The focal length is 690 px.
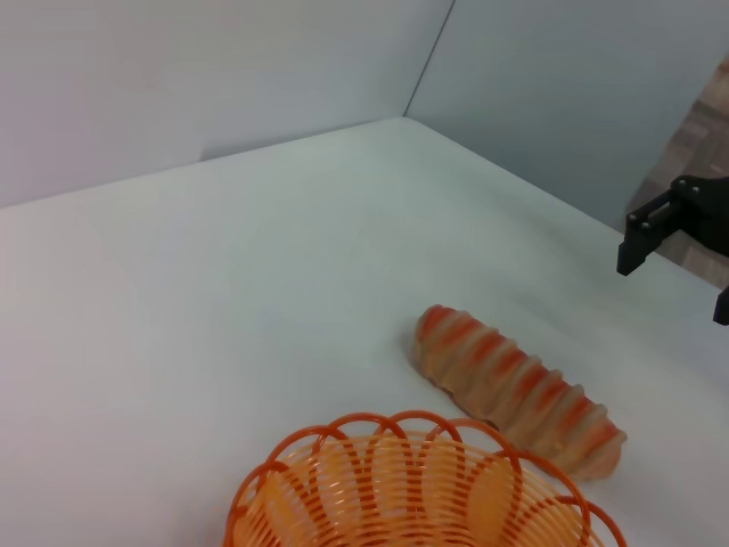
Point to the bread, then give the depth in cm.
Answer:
(518, 388), 38.4 cm

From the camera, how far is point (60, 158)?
0.427 meters

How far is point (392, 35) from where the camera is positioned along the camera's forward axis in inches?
28.11

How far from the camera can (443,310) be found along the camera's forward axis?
1.408ft

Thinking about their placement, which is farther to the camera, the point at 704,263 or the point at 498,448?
the point at 704,263

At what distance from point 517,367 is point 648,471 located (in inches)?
4.54

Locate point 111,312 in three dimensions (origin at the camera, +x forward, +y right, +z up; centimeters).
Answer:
(37.2, -13.1, -1.9)

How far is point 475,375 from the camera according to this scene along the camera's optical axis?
39.1 centimetres

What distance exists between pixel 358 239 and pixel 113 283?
207 mm

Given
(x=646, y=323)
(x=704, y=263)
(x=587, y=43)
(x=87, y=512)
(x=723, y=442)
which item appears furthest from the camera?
(x=704, y=263)

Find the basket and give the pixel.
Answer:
(376, 424)

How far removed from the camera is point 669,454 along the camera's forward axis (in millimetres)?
448

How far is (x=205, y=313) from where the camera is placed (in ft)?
1.309

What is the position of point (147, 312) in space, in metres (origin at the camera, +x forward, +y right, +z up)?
(0.382, -0.115, -0.020)

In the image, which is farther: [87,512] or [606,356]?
[606,356]

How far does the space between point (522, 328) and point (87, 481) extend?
333 mm

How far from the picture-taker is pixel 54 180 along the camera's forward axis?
1.419 ft

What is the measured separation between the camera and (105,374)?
334 millimetres

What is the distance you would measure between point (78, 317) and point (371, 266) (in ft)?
0.723
